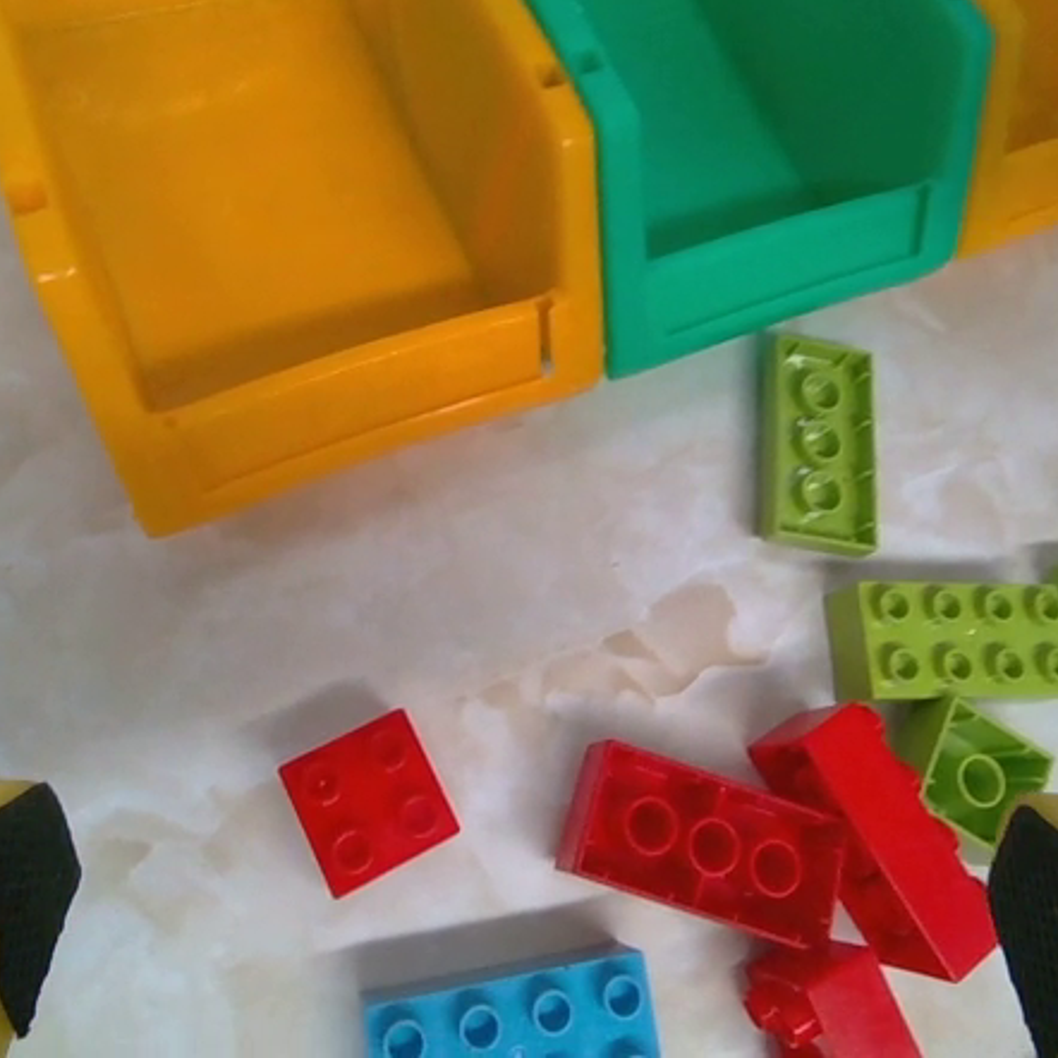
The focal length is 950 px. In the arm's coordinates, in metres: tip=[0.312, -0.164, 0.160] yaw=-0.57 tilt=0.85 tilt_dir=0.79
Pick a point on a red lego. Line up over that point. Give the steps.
Red lego: pixel (369, 795)
Where the gripper would land: (392, 847)
Error right in the image ~ -0.006 m
Error up in the image ~ 0.011 m
Image right, in the arm's axes = (cos(yaw), sin(yaw)) = (cos(-0.57), sin(-0.57)) = (0.842, -0.540)
Image up, in the arm's axes = (-sin(yaw), cos(yaw)) = (0.540, 0.842)
Move = error right * image right + error up * image up = -0.006 * (0.842, -0.540) + 0.011 * (0.540, 0.842) = (0.001, 0.013) m
New position = tip + move = (0.312, -0.164) + (0.001, 0.013) = (0.313, -0.151) m
Length of the move = sqrt(0.001**2 + 0.013**2) = 0.013 m
Lined up to begin with (within 0.02 m)? 0.013 < 0.02, so yes
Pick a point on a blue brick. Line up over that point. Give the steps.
Blue brick: pixel (580, 1004)
Where the gripper would land: (392, 847)
Error right in the image ~ 0.043 m
Error up in the image ~ -0.032 m
Image right, in the arm's axes = (cos(yaw), sin(yaw)) = (cos(-0.57), sin(-0.57)) = (0.842, -0.540)
Image up, in the arm's axes = (-sin(yaw), cos(yaw)) = (0.540, 0.842)
Move = error right * image right + error up * image up = 0.043 * (0.842, -0.540) + (-0.032) * (0.540, 0.842) = (0.019, -0.050) m
New position = tip + move = (0.312, -0.164) + (0.019, -0.050) = (0.331, -0.214) m
Length of the move = sqrt(0.019**2 + (-0.050)**2) = 0.053 m
Lined up to begin with (within 0.02 m)? 0.053 >= 0.02, so no
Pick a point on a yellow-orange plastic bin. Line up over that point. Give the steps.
Yellow-orange plastic bin: pixel (293, 142)
Where the gripper would land: (392, 847)
Error right in the image ~ -0.040 m
Error up in the image ~ 0.198 m
Image right, in the arm's axes = (cos(yaw), sin(yaw)) = (cos(-0.57), sin(-0.57)) = (0.842, -0.540)
Image up, in the arm's axes = (-sin(yaw), cos(yaw)) = (0.540, 0.842)
Move = error right * image right + error up * image up = -0.040 * (0.842, -0.540) + 0.198 * (0.540, 0.842) = (0.073, 0.188) m
New position = tip + move = (0.312, -0.164) + (0.073, 0.188) = (0.385, 0.024) m
Length of the move = sqrt(0.073**2 + 0.188**2) = 0.202 m
Lined up to begin with (within 0.02 m)? 0.202 >= 0.02, so no
